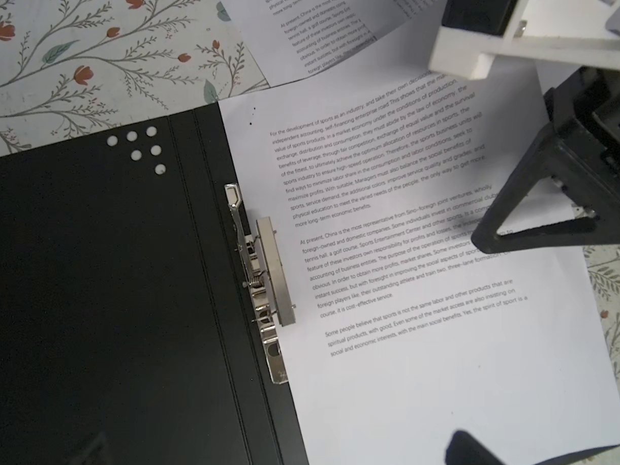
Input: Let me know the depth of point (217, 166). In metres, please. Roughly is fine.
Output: 0.26 m or so.
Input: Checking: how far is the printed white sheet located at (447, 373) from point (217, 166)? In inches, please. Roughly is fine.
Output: The distance is about 9 in.
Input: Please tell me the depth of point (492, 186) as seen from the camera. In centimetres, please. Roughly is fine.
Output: Approximately 28 cm.
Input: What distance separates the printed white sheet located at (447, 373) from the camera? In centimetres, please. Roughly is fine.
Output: 25 cm from the camera.
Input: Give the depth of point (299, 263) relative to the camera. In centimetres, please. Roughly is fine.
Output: I'd say 25 cm.
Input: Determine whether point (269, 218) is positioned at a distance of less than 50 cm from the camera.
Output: yes
